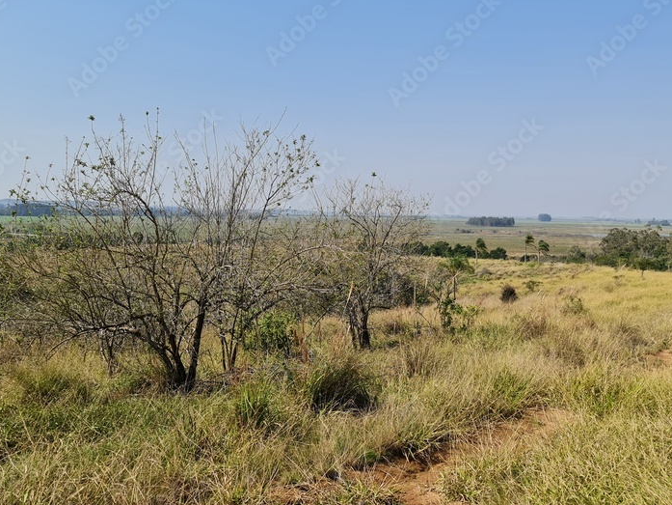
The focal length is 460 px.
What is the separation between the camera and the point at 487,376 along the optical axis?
5.41 m

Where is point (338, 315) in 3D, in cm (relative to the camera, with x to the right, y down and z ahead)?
(10, 134, 985)

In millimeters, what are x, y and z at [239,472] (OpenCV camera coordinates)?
(-668, 1561, 3368)

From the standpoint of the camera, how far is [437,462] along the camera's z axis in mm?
3924

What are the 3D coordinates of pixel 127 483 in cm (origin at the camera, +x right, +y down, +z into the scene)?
(-135, 152, 319)

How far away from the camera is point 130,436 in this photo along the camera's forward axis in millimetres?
3922

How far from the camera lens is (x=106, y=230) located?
588cm

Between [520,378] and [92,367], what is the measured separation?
18.4 feet

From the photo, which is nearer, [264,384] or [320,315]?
[264,384]

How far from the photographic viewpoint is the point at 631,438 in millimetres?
3459

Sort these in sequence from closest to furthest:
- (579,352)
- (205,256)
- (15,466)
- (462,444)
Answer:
1. (15,466)
2. (462,444)
3. (205,256)
4. (579,352)

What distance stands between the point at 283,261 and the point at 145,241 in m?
1.72

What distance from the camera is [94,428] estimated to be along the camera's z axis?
412 centimetres

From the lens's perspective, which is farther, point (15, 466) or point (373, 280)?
point (373, 280)

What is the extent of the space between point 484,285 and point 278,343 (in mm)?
27932

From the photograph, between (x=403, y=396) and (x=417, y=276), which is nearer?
(x=403, y=396)

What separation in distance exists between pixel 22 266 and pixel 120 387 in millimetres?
1995

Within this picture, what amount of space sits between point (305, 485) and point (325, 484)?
158 mm

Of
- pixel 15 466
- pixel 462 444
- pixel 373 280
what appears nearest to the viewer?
pixel 15 466

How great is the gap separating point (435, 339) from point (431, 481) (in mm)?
4562

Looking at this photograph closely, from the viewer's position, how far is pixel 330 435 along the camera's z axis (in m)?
3.99

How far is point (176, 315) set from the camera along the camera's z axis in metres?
5.82

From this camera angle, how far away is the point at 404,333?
1010 centimetres
